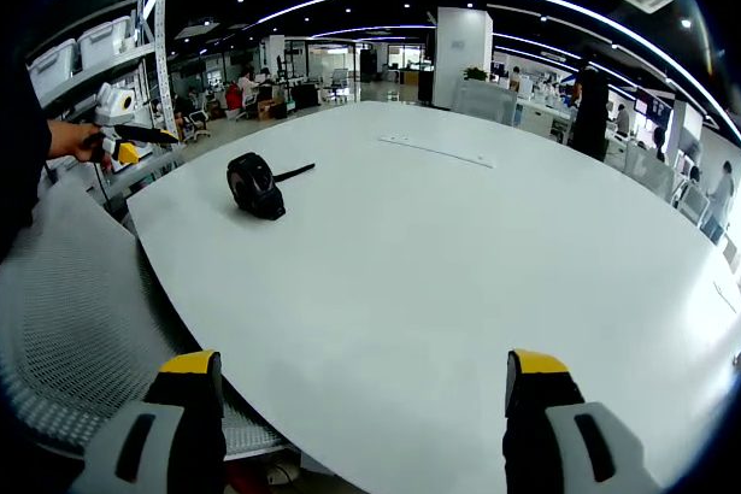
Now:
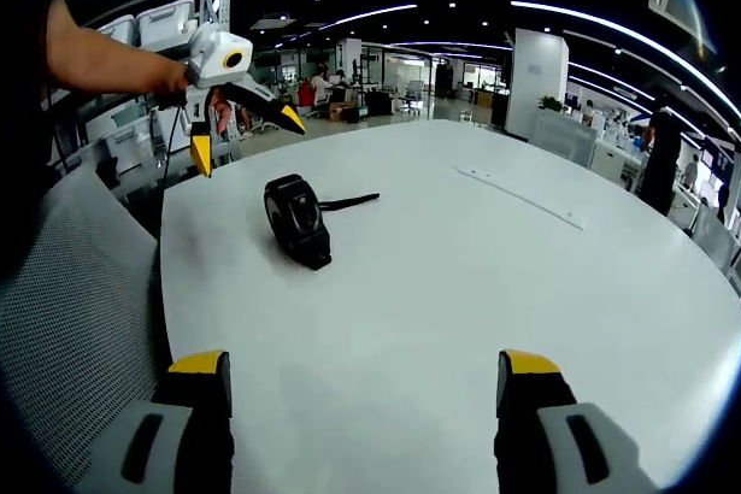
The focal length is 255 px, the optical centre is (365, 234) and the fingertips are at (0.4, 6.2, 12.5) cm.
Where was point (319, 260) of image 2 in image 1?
[276, 212]
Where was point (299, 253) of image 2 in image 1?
[260, 209]
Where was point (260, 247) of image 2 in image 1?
[225, 214]
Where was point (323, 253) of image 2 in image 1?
[279, 206]
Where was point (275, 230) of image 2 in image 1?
[237, 199]
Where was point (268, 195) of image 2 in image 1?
[231, 172]
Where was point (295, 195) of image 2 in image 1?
[253, 166]
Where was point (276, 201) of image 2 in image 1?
[239, 173]
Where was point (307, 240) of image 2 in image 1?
[265, 198]
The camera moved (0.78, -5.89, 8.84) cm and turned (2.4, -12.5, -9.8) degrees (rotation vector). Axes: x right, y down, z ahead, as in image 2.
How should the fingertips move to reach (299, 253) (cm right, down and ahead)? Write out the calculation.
In image 1: (260, 209)
Lens distortion: too large to triangulate
Estimated depth ≈ 26.9 cm
Right of the camera ≈ -7.2 cm
Down from the camera ≈ 2.1 cm
Offset = (right, down, depth) − fingertips = (-7.2, 2.1, 26.9) − (0.4, 6.2, 12.5) = (-7.6, -4.1, 14.4) cm
Is that point where the fingertips would close? no
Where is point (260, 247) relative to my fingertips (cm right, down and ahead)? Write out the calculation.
In image 1: (225, 214)
Lens distortion: too large to triangulate
Estimated depth ≈ 30.9 cm
Right of the camera ≈ -13.5 cm
Down from the camera ≈ 1.7 cm
Offset = (right, down, depth) − fingertips = (-13.5, 1.7, 30.9) − (0.4, 6.2, 12.5) = (-13.9, -4.5, 18.4) cm
Is that point where the fingertips would close? no
